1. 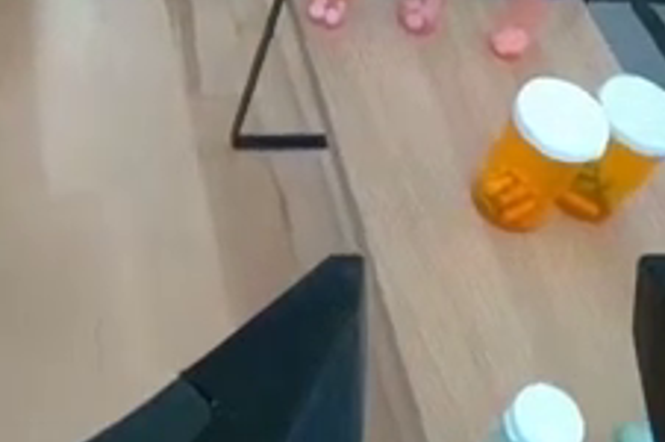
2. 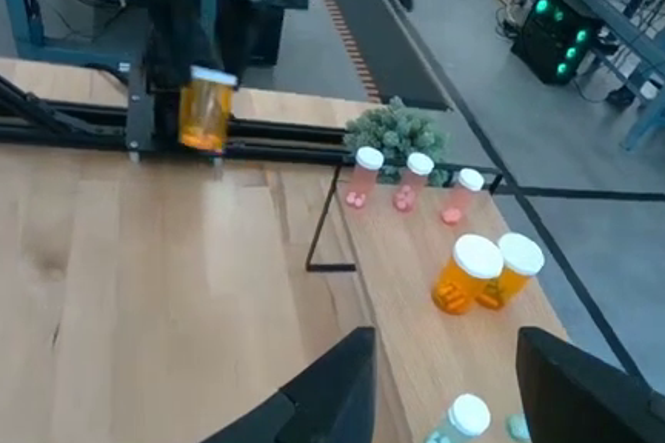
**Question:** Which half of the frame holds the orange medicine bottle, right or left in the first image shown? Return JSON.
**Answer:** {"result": "right"}

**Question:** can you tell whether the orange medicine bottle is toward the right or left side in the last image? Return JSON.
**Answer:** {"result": "right"}

